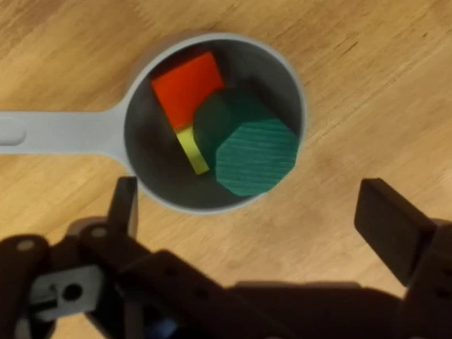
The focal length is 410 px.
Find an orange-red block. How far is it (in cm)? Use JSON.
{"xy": [187, 88], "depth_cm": 19.6}
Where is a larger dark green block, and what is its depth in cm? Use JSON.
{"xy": [255, 157], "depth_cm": 17.2}
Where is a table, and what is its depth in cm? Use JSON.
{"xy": [26, 37], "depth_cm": 21.0}
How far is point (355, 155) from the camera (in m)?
0.270
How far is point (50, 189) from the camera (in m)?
0.243
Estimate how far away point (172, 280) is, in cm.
8.8
